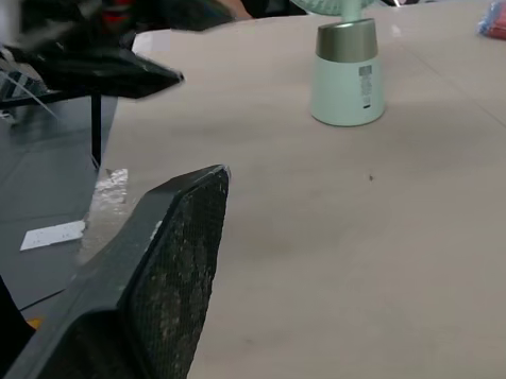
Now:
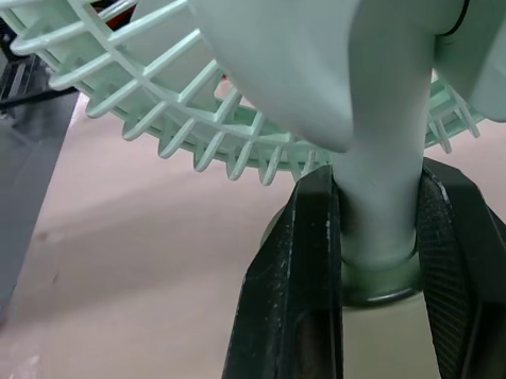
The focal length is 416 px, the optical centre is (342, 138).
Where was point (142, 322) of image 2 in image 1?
hidden
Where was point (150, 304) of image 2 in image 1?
hidden
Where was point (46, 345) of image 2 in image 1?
hidden
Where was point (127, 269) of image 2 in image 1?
hidden
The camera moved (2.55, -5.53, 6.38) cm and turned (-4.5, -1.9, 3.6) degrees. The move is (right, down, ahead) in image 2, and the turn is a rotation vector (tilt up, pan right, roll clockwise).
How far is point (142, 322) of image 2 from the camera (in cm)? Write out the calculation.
Same point in image 1: hidden, so can't triangulate
Depth by eye ≈ 23.8 cm
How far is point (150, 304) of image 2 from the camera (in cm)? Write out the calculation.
Same point in image 1: hidden, so can't triangulate
Depth by eye ≈ 24.7 cm
